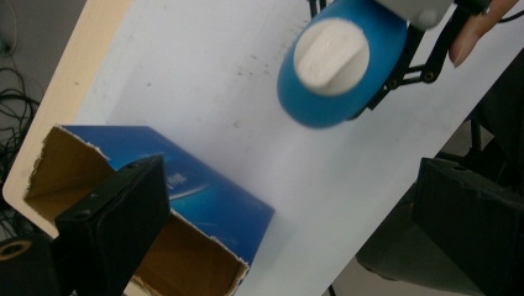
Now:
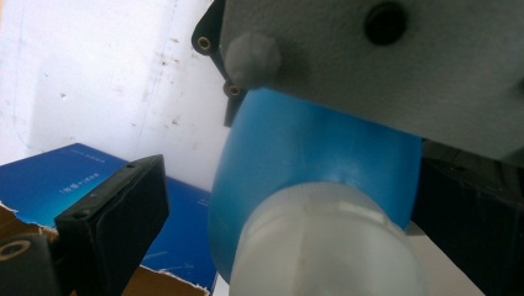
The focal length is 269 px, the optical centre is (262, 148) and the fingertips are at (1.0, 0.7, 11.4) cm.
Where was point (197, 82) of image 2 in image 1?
[263, 94]
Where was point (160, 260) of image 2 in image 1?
[211, 230]
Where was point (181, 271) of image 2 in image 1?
[227, 243]
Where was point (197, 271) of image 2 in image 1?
[240, 248]
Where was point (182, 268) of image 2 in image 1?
[228, 241]
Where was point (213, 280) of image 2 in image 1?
[253, 258]
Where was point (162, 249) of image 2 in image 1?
[212, 222]
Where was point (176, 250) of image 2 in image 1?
[223, 226]
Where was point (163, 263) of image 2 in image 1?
[214, 232]
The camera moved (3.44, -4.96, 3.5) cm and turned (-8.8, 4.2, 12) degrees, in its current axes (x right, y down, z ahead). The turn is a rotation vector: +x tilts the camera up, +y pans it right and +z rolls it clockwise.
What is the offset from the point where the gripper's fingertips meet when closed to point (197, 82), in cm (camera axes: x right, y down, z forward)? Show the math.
Match in image 1: (263, 94)
Lens distortion: small
Corrected for the turn = (263, 94) rotated by (8.8, -4.2, -12) degrees = (227, 52)
Disparity in x = 227 − 197 = 30 px
Pixels from centre = 227 − 262 = -35 px
Depth = (focal length × move right − pixels from centre × move ahead) / disparity = (269 × 3.44 − (-35) × 3.5) / 30 = (925.36 − (-122.5)) / 30 = 1047.86 / 30 = 34.9 cm
Right of the camera = (x − centre x) × depth / focal length = (197 − 262) × 34.9 / 269 = -8.4 cm
Down from the camera = (y − centre y) × depth / focal length = (82 − 148) × 34.9 / 269 = -8.6 cm
Offset = (right, down, depth) − fingertips = (-8.4, -8.6, 34.9) − (1.0, 0.7, 11.4) = (-9.4, -9.3, 23.5) cm
Between the fingers? no
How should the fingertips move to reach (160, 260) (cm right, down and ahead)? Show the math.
Match in image 1: (211, 230)
Lens distortion: small
Corrected for the turn = (211, 230) rotated by (8.8, -4.2, -12) degrees = (206, 198)
Disparity in y = 198 − 260 = -62 px
Pixels from centre = 198 − 148 = 50 px
Depth = (focal length × move down − pixels from centre × move ahead) / disparity = (269 × (-4.96) − 50 × 3.5) / (-62) = (-1334.24 − 175) / (-62) = -1509.24 / (-62) = 24.3 cm
Right of the camera ≈ -9.3 cm
Down from the camera ≈ 10.2 cm
Offset = (right, down, depth) − fingertips = (-9.3, 10.2, 24.3) − (1.0, 0.7, 11.4) = (-10.3, 9.5, 12.9) cm
Between the fingers? no
